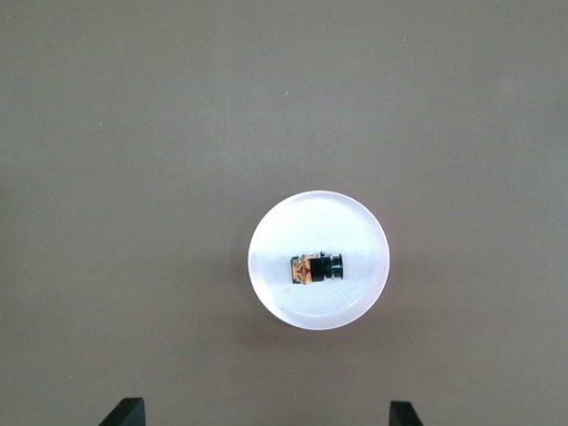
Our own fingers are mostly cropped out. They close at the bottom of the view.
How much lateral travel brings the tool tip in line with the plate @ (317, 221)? Right 40 millimeters.
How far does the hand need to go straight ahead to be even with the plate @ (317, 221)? 399 millimeters.
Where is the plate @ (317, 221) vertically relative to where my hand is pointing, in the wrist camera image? Up 65 millimeters.
